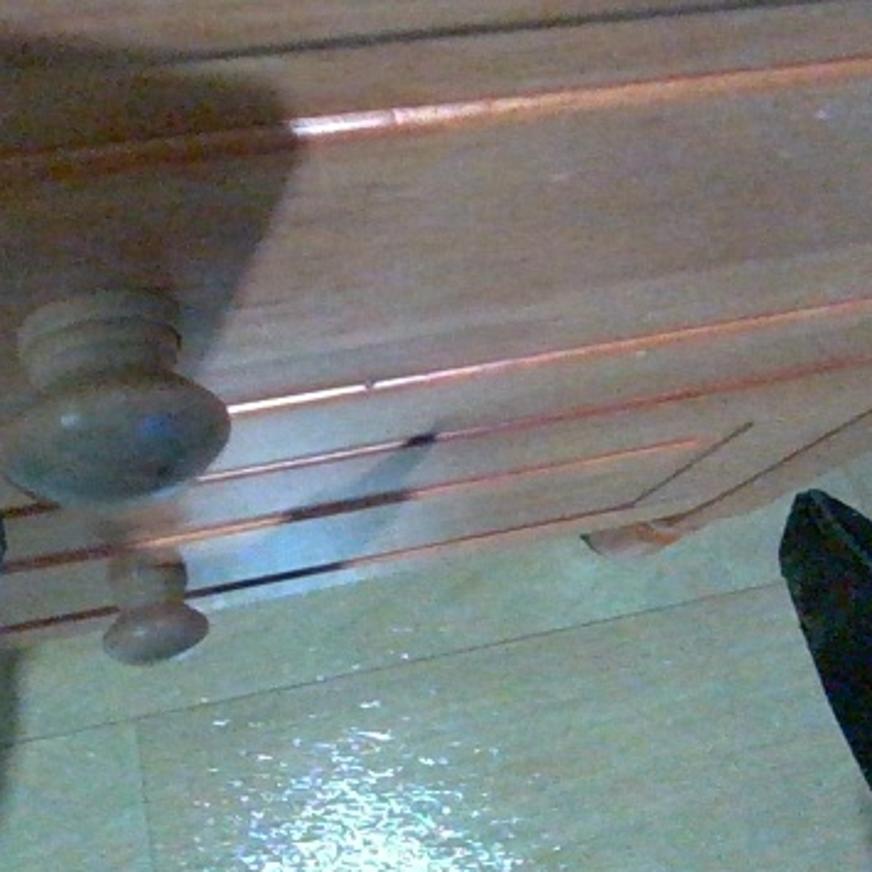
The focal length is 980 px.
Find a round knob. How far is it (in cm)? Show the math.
Position in the image: (124, 428)
Endpoints: (84, 298), (125, 503)
Apparent size = √((125 - 84)² + (503 - 298)²) = 209 px
Real size ≈ 1.8 cm
Depth = focal length × real size / apparent size = 980 × 1.8 / 209 = 8.4 cm
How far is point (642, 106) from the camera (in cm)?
7.9
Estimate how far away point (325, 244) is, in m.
0.085
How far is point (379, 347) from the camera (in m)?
0.111
